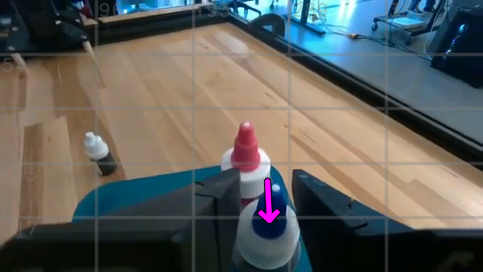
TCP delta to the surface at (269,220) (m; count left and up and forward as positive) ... (+0.002, -0.003, -0.024)
